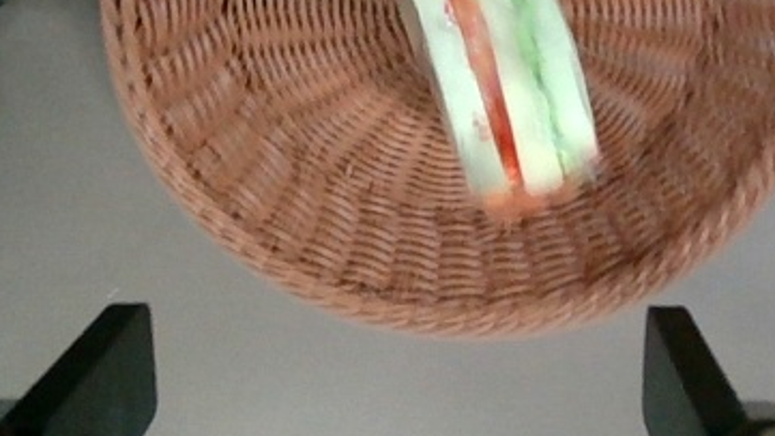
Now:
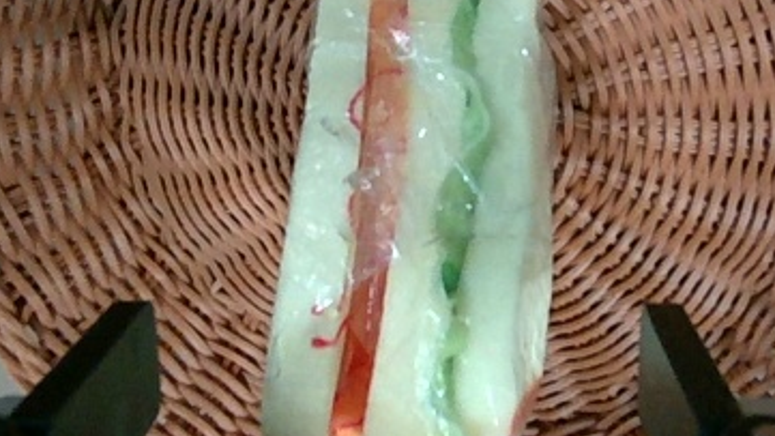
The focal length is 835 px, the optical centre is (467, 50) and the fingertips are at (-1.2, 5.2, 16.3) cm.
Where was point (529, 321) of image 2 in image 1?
[583, 96]
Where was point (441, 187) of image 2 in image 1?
[515, 38]
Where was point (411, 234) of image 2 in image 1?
[510, 67]
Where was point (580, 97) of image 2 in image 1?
out of view
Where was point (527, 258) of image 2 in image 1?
[573, 63]
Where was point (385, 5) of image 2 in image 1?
out of view
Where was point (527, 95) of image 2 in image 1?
out of view
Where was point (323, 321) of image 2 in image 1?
[480, 127]
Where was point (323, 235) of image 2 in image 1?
[461, 82]
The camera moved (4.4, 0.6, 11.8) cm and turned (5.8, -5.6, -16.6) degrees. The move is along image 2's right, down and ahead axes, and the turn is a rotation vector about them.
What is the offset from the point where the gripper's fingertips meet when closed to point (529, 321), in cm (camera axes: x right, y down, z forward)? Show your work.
Match in image 1: (583, 96)
Lens distortion: small
With the camera's turn undone = (583, 96) rotated by (-5.8, 5.6, 16.6) degrees = (637, 226)
Parallax in x = 637 - 529 = 108 px
Pixels from centre = 637 - 467 = 170 px
Depth = (focal length · move right - pixels from centre · move ahead) / parallax = (835 · 4.4 - 170 · 11.8) / 108 = (3674 - 2006) / 108 = 1668 / 108 = 15.4 cm
Right of the camera = (x - centre x) · depth / focal length = (529 - 467) · 15.4 / 835 = 1.1 cm
Down from the camera = (y - centre y) · depth / focal length = (321 - 50) · 15.4 / 835 = 5.0 cm
Offset = (right, down, depth) - fingertips = (1.1, 5.0, 15.4) - (-1.2, 5.2, 16.3) = (2.3, -0.2, -0.9) cm
Would the fingertips close on that exact spot? maybe
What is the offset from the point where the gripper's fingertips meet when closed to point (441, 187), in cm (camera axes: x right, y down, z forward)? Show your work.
Match in image 1: (515, 38)
Lens distortion: small
With the camera's turn undone = (515, 38) rotated by (-5.8, 5.6, 16.6) degrees = (586, 148)
Parallax in x = 586 - 441 = 145 px
Pixels from centre = 586 - 467 = 119 px
Depth = (focal length · move right - pixels from centre · move ahead) / parallax = (835 · 4.4 - 119 · 11.8) / 145 = (3674 - 1404.2) / 145 = 2269.8 / 145 = 15.7 cm
Right of the camera = (x - centre x) · depth / focal length = (441 - 467) · 15.7 / 835 = -0.5 cm
Down from the camera = (y - centre y) · depth / focal length = (187 - 50) · 15.7 / 835 = 2.6 cm
Offset = (right, down, depth) - fingertips = (-0.5, 2.6, 15.7) - (-1.2, 5.2, 16.3) = (0.7, -2.6, -0.6) cm
Would the fingertips close on that exact spot? no
